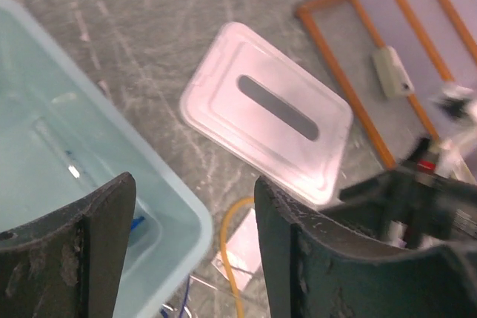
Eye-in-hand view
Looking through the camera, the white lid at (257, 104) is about 50.7 centimetres away.
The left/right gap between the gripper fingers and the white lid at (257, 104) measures 8.3 centimetres to the right.
